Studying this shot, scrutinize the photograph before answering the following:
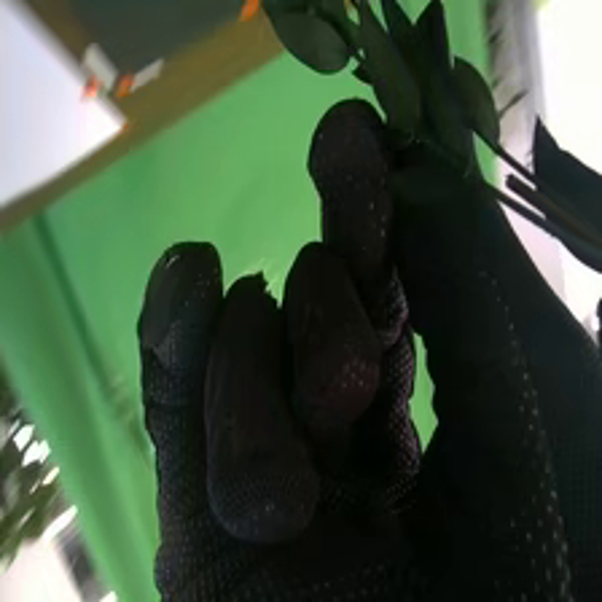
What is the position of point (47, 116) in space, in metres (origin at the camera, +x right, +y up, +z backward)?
(-0.196, 0.078, -0.230)

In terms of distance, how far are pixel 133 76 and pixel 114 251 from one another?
1.008m

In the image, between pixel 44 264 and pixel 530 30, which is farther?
pixel 530 30

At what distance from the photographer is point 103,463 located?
115.2 centimetres

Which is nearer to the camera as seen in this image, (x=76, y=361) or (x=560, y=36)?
(x=76, y=361)

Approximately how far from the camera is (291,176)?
1.183 metres

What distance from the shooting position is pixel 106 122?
11.23 inches

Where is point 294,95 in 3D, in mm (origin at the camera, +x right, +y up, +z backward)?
(-37, 435, -1152)

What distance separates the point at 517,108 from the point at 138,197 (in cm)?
289.9

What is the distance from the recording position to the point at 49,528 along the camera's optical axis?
2382mm

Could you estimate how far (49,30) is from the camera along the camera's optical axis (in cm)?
17.4

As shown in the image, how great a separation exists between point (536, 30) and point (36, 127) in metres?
3.203

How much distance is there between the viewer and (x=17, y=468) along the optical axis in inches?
89.89

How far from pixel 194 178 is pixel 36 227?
0.541 meters

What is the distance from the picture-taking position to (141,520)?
122.2cm

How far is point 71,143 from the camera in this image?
10.97 inches
